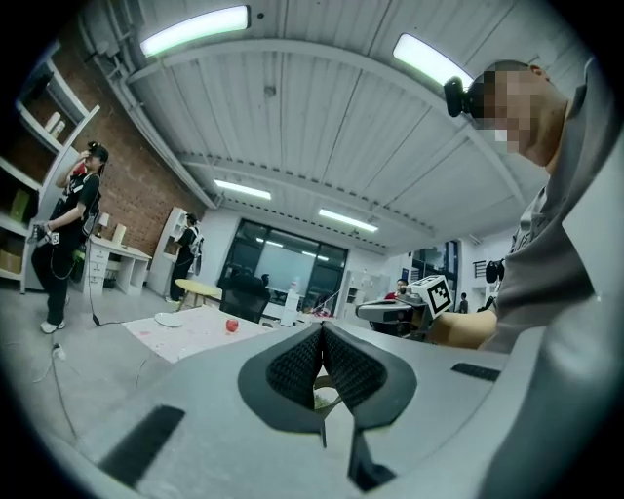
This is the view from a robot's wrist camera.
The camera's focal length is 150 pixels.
Operator: Report the depth value at the spot at pixel column 356, row 370. Roughly is fine.
Robot: 0.07 m
Operator: distance from camera to the table at column 195, row 336? Roughly is fine.
Robot: 0.55 m
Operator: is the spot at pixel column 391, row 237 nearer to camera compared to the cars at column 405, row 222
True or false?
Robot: This photo doesn't show any cars.
